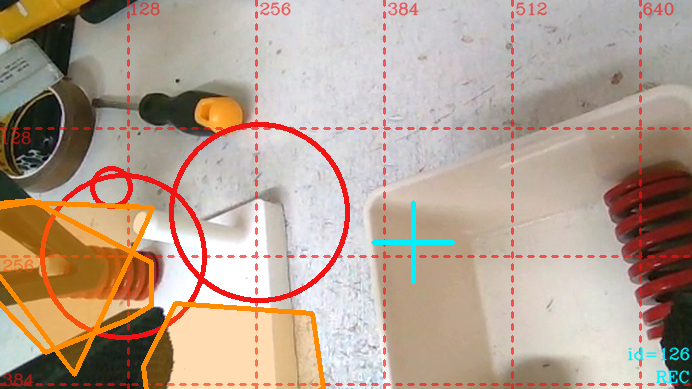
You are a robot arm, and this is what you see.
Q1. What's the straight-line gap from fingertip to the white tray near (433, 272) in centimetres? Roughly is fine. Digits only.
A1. 10

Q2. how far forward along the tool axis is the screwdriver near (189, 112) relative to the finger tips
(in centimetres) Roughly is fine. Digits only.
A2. 22

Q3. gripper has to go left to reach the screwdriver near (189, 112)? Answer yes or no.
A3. yes

